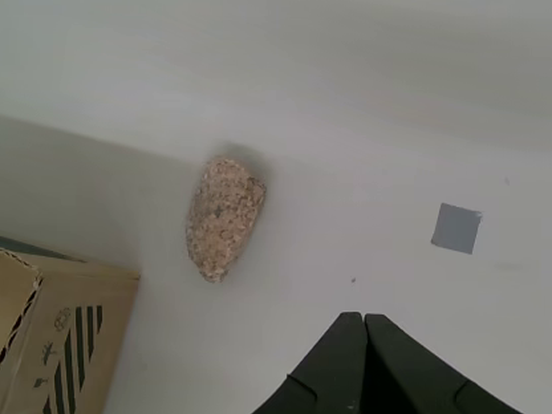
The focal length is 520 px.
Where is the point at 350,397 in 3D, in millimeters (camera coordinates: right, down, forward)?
(10, 25, 67)

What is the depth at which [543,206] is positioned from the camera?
11.61 inches

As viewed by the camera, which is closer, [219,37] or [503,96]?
[503,96]

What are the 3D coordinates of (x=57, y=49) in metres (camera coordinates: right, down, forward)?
(-0.139, -0.100, 0.350)

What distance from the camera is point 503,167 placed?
30.1cm

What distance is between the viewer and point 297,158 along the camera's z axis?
0.318 meters

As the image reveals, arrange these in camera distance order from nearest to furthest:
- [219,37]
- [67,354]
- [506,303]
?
[67,354]
[506,303]
[219,37]

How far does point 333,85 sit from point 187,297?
0.157 m

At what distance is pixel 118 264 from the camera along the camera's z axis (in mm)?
322

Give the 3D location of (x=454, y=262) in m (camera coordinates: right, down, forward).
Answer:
(0.105, 0.032, 0.296)

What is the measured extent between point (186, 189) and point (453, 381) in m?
0.267

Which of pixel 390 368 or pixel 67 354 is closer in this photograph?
pixel 390 368

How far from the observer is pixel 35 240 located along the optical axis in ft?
1.084

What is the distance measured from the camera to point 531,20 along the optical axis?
31.3cm

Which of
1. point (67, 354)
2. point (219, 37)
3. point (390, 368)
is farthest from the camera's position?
point (219, 37)

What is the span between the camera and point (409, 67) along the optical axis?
31.9cm

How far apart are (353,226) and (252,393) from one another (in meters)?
0.115

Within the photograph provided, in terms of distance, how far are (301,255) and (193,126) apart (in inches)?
4.13

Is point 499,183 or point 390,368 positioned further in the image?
point 499,183

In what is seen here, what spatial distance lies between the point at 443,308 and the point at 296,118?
14.4cm

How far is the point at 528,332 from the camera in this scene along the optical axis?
28.4 cm

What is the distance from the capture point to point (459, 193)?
302 mm

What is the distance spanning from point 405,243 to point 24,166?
242 millimetres
